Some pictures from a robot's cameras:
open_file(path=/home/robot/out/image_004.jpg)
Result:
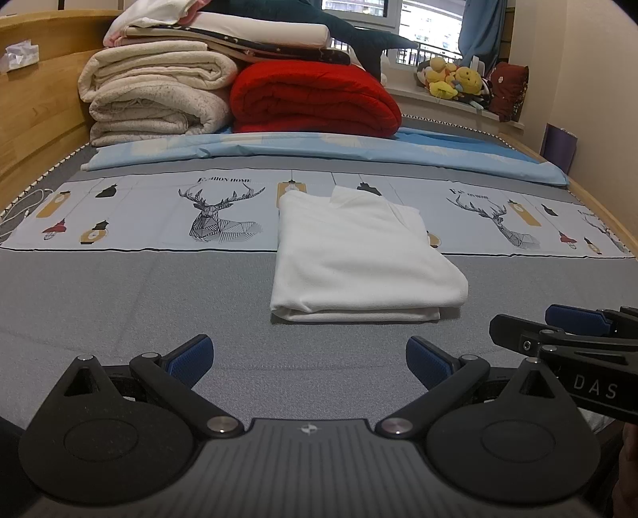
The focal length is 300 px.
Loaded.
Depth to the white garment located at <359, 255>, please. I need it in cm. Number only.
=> 37.4
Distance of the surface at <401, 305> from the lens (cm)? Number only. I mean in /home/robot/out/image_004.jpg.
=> 34.2
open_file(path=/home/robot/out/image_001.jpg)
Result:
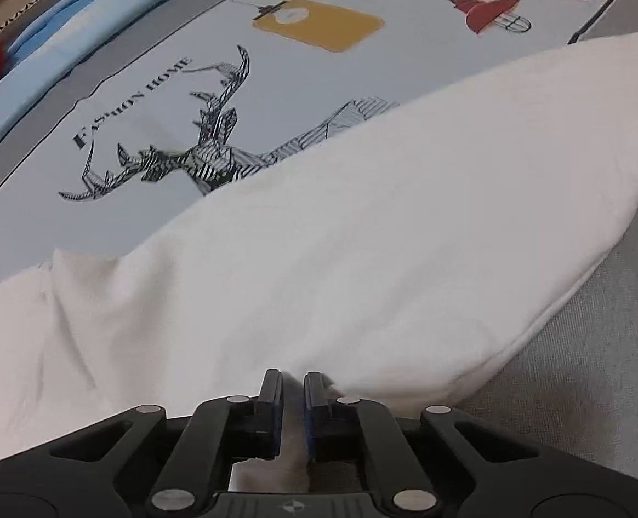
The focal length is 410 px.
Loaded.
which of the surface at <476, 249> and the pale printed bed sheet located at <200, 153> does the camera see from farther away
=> pale printed bed sheet located at <200, 153>
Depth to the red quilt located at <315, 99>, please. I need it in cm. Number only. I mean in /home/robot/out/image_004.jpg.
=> 81.5
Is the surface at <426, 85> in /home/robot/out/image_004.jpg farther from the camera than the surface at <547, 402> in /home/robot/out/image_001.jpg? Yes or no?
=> yes
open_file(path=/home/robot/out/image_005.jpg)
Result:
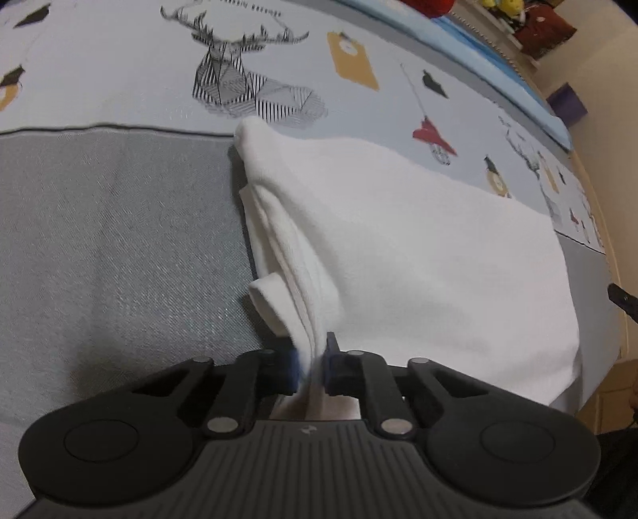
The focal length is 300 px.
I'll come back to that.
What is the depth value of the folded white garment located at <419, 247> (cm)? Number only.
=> 19.7
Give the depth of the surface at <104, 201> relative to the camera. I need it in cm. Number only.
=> 14.5
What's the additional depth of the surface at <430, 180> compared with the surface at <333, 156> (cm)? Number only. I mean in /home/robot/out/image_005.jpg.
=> 3.1
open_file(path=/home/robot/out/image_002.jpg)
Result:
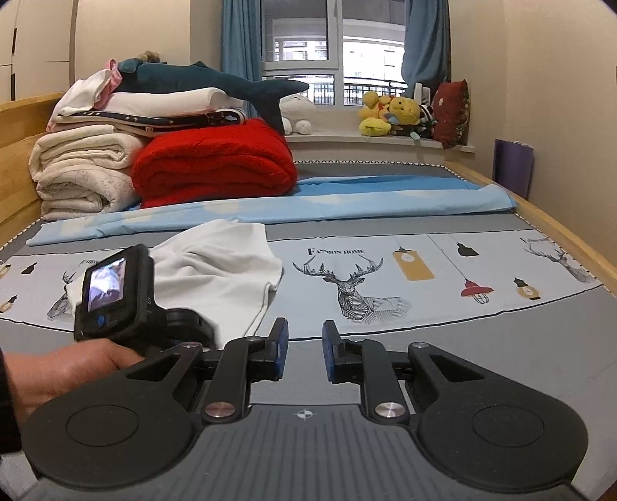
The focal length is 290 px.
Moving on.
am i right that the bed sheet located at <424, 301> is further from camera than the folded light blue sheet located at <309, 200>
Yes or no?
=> no
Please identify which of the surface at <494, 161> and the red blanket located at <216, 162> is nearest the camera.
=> red blanket located at <216, 162>
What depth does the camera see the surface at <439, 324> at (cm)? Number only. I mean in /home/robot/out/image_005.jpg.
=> 19.5
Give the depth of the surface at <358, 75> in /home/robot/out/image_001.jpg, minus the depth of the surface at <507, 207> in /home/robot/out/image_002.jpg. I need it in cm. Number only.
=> -54.8
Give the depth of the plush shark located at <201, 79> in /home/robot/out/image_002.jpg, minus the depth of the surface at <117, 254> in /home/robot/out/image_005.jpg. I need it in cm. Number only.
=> 74.1
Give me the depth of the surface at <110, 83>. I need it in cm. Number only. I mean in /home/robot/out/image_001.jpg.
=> 32.8
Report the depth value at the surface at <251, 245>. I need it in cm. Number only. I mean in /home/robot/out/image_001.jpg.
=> 20.2
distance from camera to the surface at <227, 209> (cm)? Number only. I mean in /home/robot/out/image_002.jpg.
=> 80.8
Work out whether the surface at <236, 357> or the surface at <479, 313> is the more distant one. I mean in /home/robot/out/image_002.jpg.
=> surface at <479, 313>
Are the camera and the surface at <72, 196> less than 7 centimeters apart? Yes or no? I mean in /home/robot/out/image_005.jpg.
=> no
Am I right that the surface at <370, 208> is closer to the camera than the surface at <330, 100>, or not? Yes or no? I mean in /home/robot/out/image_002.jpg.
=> yes
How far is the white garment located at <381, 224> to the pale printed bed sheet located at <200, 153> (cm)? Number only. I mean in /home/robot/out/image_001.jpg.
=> 12.5
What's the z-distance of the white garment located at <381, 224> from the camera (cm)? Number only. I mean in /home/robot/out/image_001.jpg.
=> 19.3
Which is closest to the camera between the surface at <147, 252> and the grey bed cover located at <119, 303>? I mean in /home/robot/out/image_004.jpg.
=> grey bed cover located at <119, 303>
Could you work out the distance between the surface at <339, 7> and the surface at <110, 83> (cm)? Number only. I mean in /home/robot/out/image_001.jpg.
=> 21.9
